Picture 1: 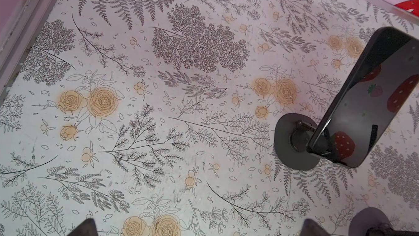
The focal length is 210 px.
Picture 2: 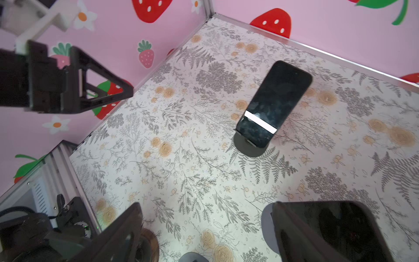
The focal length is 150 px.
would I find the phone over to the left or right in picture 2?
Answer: right
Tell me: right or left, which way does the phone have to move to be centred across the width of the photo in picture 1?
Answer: left
